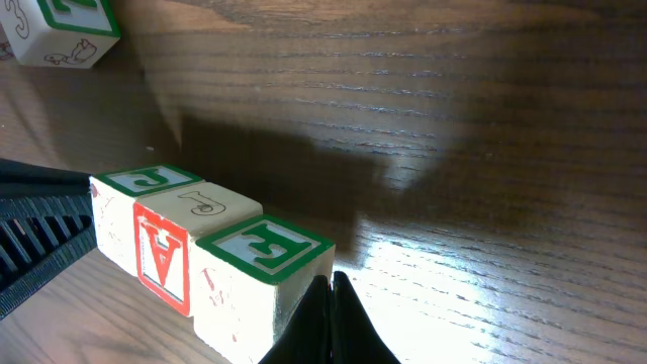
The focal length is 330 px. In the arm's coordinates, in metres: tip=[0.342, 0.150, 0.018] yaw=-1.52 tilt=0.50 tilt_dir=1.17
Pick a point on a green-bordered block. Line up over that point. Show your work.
Green-bordered block: at (122, 187)
Going straight down, the gripper lands at: (354, 261)
Error right in the image ≈ -0.072 m
Error up in the image ≈ 0.028 m
Image right, in the arm's axes = (cos(yaw), sin(yaw)) = (cos(-1.52), sin(-1.52)) = (0.051, -0.999)
Image up, in the arm's axes = (-sin(yaw), cos(yaw)) = (0.999, 0.051)
Move = error right × image right + error up × image up = -0.072 × (0.051, -0.999) + 0.028 × (0.999, 0.051) = (0.024, 0.073) m
New position = tip + move = (0.342, 0.150) + (0.024, 0.073) = (0.366, 0.223) m
Distance to move = √(0.024² + 0.073²) = 0.077 m
Lined up before the move (within 0.02 m)? 0.077 ≥ 0.02, so no
